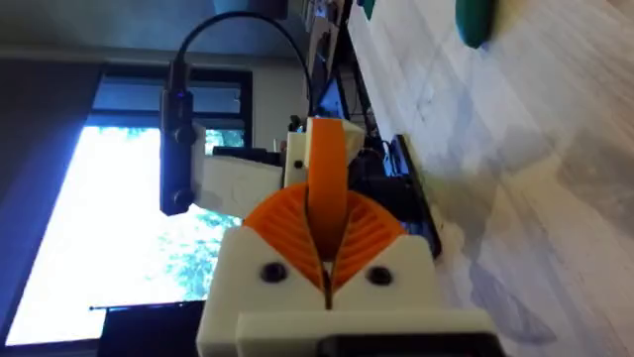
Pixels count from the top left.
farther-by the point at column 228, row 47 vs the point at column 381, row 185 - 283 cm
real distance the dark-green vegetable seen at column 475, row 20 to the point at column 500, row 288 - 25 cm
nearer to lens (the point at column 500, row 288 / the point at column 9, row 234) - The point at column 500, row 288
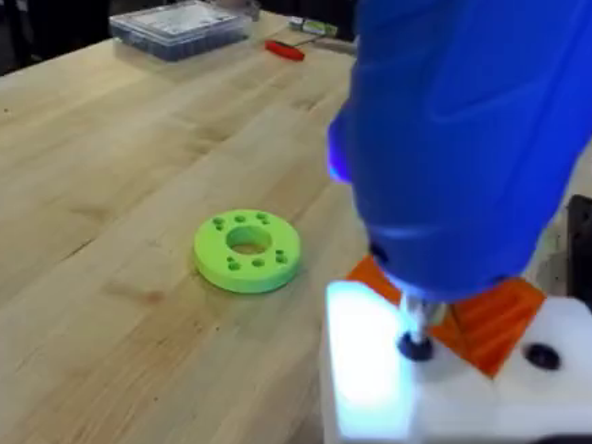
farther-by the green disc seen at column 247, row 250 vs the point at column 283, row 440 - 13 cm
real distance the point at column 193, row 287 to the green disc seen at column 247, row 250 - 6 cm
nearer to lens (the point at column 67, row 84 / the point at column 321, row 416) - The point at column 321, row 416
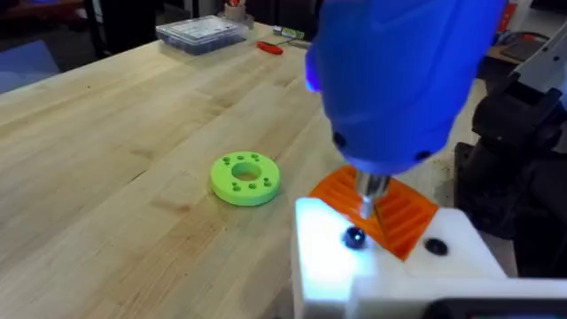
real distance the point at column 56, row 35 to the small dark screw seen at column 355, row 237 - 366 cm
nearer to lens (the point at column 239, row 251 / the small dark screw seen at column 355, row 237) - The small dark screw seen at column 355, row 237
